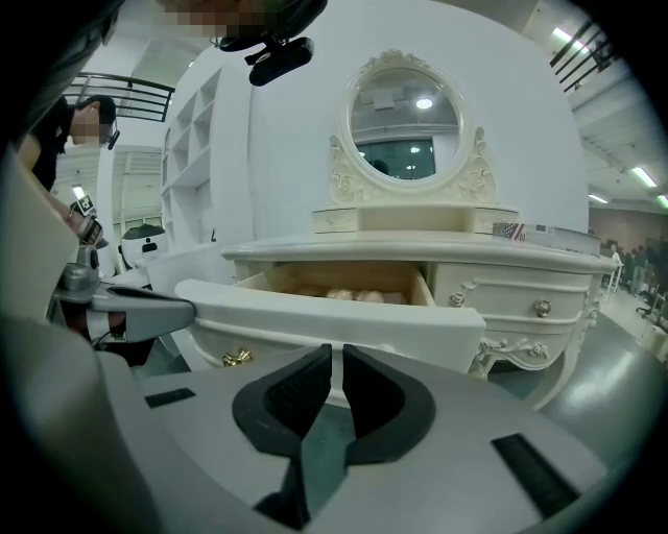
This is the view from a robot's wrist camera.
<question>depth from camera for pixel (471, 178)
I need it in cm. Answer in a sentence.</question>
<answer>That's 42.2 cm.</answer>
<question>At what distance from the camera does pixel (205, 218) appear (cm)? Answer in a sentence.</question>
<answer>It's 97.5 cm away.</answer>
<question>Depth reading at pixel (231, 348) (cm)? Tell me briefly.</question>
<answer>Estimated at 12.9 cm.</answer>
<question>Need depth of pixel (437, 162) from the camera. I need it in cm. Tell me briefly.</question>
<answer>About 48.2 cm.</answer>
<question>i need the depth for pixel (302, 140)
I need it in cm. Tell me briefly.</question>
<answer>Around 60.8 cm.</answer>
